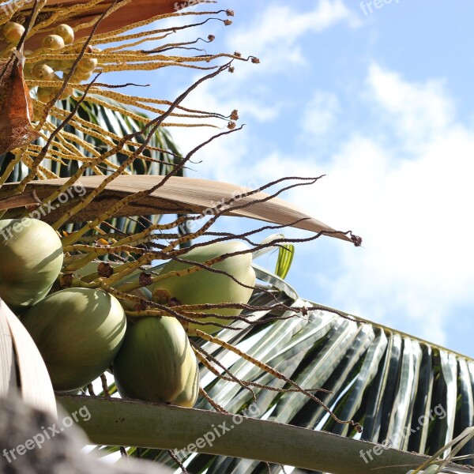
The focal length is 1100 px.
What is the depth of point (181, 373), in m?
2.020
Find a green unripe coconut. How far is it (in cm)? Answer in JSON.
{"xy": [77, 334], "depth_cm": 195.2}
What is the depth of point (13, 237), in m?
1.938
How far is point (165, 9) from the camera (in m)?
2.747
